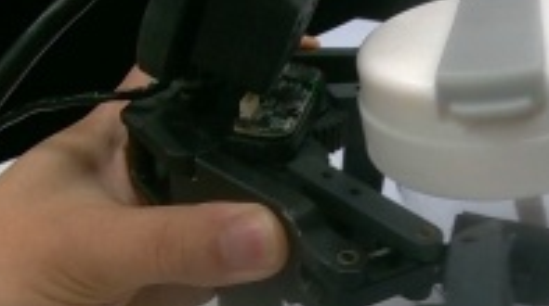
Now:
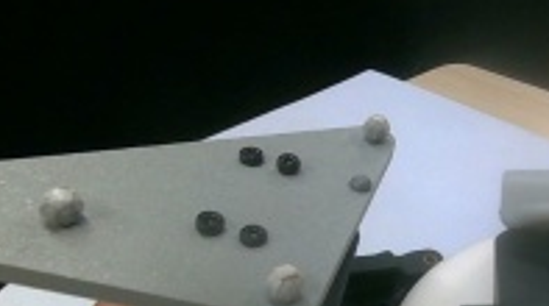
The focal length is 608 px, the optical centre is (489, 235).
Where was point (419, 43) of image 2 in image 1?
hidden
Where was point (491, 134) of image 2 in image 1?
hidden
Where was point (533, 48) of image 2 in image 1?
hidden
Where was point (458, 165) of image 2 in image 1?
hidden
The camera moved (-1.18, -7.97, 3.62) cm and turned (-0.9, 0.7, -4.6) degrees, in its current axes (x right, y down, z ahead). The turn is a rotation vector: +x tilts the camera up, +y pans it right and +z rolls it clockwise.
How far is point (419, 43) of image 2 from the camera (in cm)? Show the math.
Match in image 1: hidden, so can't triangulate
Depth by eye ~ 98.7 cm
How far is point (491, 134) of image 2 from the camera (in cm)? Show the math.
Match in image 1: hidden, so can't triangulate
Depth by eye ~ 43.9 cm
